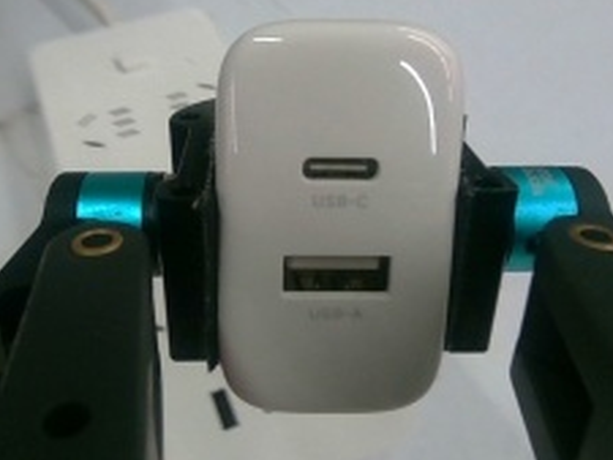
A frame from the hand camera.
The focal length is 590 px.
What does the charger measure across? -> 3.4 centimeters
Please tell me whether the charger or the strip is farther from the camera. -> the strip
Estimate the actual length of the charger. -> 5.9 centimeters
